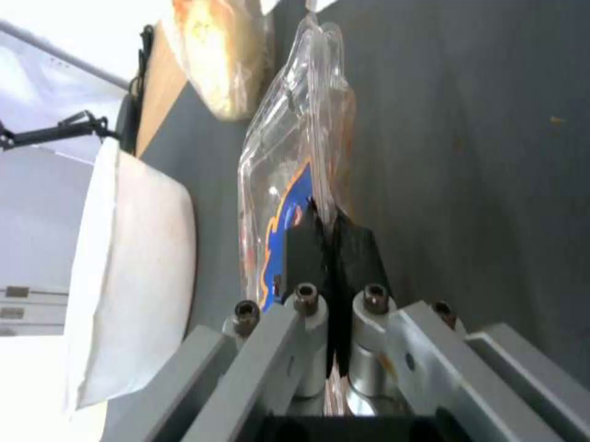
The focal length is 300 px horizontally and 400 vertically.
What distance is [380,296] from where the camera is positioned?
92 millimetres

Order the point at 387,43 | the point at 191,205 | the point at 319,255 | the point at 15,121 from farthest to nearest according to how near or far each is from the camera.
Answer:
the point at 15,121
the point at 191,205
the point at 387,43
the point at 319,255

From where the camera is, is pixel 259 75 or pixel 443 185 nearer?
pixel 443 185

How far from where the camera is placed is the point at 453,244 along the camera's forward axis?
0.419 ft

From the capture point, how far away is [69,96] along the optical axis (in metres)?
0.847

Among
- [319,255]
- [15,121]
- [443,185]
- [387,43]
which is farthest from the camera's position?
[15,121]

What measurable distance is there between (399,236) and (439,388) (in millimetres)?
83

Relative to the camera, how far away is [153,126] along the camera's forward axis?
22.82 inches

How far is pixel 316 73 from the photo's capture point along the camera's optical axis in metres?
0.143

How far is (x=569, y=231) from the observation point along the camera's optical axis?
0.332ft

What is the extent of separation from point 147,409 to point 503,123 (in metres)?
0.142

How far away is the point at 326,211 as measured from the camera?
13.0 cm

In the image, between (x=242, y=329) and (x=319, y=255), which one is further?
(x=319, y=255)

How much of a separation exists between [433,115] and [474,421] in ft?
0.367

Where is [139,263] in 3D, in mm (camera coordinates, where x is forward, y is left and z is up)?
(277, 146, -29)

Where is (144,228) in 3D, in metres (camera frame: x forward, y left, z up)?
(0.288, 0.147, -0.005)

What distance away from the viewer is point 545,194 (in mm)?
107

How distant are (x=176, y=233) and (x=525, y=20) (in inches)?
11.99

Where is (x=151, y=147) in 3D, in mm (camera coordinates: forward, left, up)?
(554, 271, 104)

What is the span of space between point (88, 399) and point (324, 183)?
25.5cm

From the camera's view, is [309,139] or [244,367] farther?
[309,139]

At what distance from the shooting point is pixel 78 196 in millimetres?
1052

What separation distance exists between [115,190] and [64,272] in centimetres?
87.6
